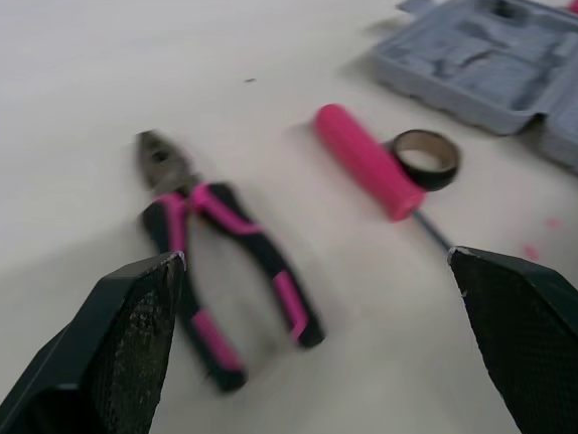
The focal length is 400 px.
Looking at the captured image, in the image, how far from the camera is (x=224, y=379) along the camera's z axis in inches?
5.37

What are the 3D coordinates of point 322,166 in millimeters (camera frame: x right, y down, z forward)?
(19, -28, 219)

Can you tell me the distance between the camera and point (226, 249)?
6.99 inches

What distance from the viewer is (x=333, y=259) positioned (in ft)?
0.595

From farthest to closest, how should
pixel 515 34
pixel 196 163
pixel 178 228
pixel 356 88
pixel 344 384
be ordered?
pixel 515 34 > pixel 356 88 > pixel 196 163 > pixel 178 228 > pixel 344 384

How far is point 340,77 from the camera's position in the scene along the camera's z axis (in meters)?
0.284

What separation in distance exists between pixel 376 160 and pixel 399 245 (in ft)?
0.162

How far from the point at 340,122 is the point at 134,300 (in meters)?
0.184

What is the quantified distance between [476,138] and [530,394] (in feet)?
0.672

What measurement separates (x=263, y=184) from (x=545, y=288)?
0.498ft

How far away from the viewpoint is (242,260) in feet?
0.573

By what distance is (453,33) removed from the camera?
0.335 m

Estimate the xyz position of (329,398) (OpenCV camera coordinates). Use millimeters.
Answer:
(15, 66, 141)

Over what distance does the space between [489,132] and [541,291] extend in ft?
0.695

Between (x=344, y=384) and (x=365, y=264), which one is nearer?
(x=344, y=384)

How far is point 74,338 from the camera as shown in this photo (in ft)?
0.194

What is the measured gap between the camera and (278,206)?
19.8 centimetres

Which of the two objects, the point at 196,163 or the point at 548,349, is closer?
the point at 548,349

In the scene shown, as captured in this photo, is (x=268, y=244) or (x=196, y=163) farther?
(x=196, y=163)

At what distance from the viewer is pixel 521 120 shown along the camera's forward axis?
242 mm

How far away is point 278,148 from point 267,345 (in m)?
0.116

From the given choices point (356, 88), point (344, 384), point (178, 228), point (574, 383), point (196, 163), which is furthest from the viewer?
point (356, 88)

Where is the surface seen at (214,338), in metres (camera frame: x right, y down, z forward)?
(-0.027, 0.045, 0.142)
